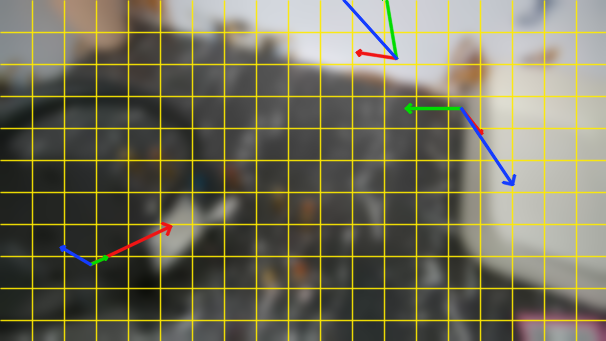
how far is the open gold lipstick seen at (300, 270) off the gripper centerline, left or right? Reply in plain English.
I'd say 1.6 cm right.
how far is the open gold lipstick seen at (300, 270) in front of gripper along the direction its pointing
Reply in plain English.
Something like 15.5 cm.
